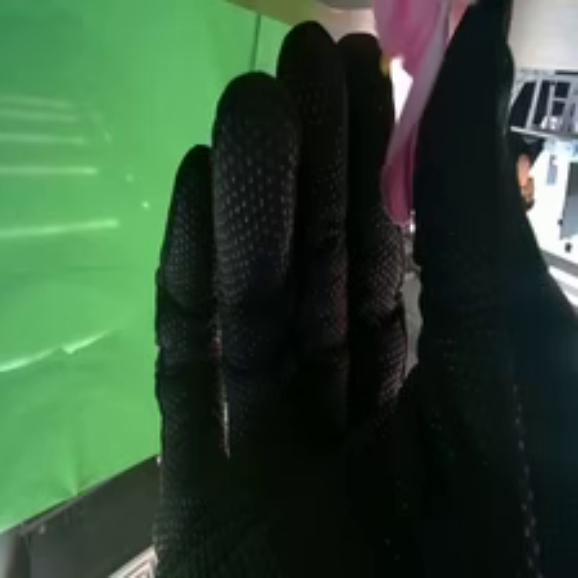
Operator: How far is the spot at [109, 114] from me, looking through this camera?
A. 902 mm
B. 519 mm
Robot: A. 902 mm
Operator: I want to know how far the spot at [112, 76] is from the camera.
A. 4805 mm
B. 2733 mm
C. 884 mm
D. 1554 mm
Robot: C. 884 mm
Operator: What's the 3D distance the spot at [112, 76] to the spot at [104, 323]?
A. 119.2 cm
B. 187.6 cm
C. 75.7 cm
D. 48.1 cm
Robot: D. 48.1 cm
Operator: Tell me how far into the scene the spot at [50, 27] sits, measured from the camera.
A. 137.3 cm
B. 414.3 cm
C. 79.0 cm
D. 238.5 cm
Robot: C. 79.0 cm
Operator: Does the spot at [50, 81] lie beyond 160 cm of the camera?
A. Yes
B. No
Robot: B. No
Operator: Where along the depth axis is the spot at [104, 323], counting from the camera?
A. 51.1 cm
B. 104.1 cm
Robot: B. 104.1 cm
